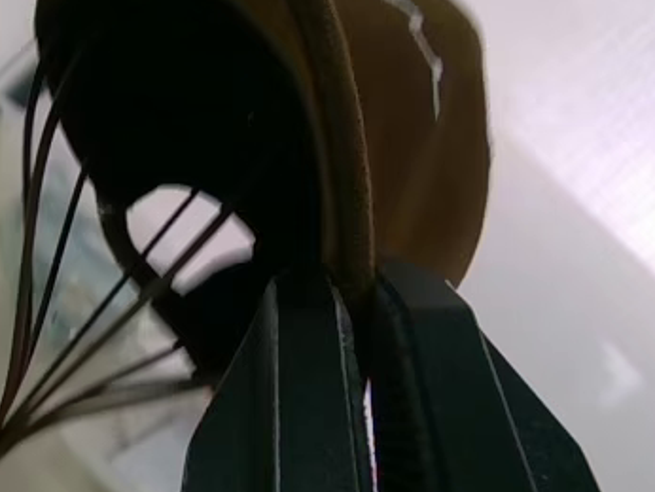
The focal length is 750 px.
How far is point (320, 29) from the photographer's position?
8.3 cm

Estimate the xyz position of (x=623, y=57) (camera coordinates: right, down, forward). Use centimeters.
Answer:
(30.2, -19.5, 81.1)

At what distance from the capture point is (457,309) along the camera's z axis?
0.264 feet

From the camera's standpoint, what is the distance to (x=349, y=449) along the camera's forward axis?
0.064m

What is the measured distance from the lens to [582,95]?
809 mm

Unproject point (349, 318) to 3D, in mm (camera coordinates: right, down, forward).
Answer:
(2, 8, 80)

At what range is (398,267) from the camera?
89mm

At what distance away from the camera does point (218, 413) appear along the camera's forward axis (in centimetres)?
6.9

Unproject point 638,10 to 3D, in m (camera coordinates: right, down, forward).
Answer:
(0.320, -0.245, 0.817)

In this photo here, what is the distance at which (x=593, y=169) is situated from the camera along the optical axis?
0.794 m

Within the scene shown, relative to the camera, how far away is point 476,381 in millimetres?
71

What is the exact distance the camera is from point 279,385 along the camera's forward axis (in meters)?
0.069

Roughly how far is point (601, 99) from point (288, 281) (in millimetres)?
791
